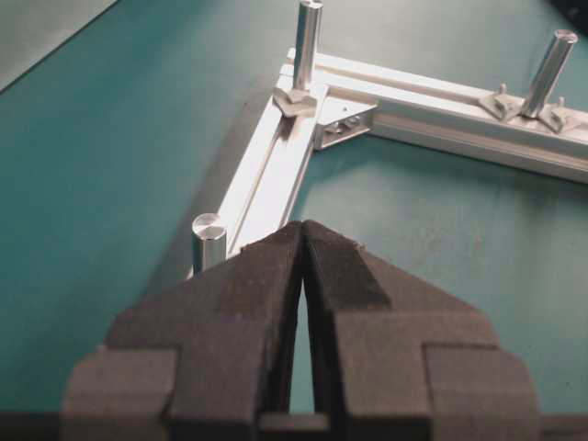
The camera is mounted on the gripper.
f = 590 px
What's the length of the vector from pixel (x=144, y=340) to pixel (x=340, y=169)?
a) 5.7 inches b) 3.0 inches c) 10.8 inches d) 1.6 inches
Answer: c)
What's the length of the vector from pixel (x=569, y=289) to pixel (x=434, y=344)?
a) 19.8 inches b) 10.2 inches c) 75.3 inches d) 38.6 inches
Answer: b)
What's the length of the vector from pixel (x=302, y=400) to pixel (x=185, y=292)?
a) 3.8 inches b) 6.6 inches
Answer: b)
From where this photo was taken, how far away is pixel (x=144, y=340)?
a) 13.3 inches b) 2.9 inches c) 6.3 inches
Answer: b)
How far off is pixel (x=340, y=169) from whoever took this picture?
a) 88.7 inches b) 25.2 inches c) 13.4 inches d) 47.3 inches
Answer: c)
